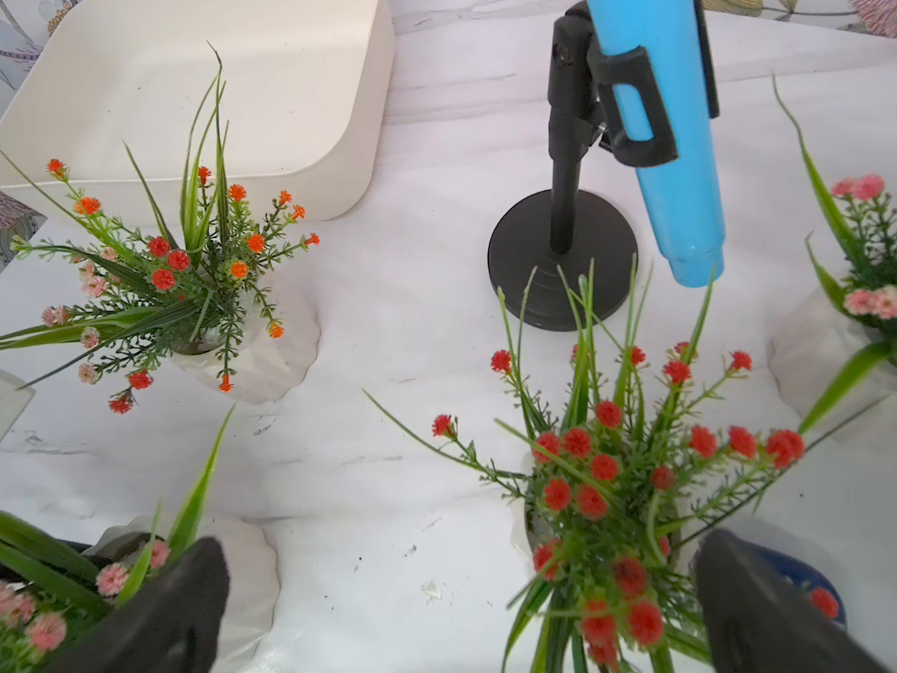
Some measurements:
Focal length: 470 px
- Moving forward 12 centimeters along where it's aimed, does the hand stay short of the red pot at column 598, row 484? Return JSON.
- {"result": false}
- Compute the x-y correction (tool frame, no approach) needed to point the gripper at the mic at column 647, row 84. Answer in cm. Return JSON. Use signs: + is right and up.
- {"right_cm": 7.0, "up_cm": 7.9}
- left/right distance from the fingertips to the red pot at column 598, row 484
Answer in cm. Return JSON. Use signs: + is right.
- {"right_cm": 4.7}
- Distance from the jaw tips to the mic at column 647, row 84 along the approach axis, in cm? Return JSON.
- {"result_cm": 12.8}
